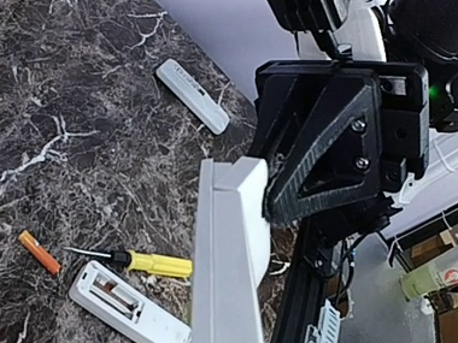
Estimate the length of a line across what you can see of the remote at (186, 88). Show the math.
True size ≈ 13.2 cm
Opposite edges: (162, 64), (226, 128)
Apparent size = √((226 - 162)² + (128 - 64)²) = 91 px
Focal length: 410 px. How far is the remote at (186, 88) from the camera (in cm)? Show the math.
Depth = focal length × true size / apparent size = 410 × 13.2 / 91 = 59.5 cm
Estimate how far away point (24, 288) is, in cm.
29.6
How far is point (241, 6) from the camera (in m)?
0.706
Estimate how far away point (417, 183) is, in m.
0.538
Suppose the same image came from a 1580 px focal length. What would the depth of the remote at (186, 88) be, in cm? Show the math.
Depth = focal length × true size / apparent size = 1580 × 13.2 / 91 = 229.2 cm
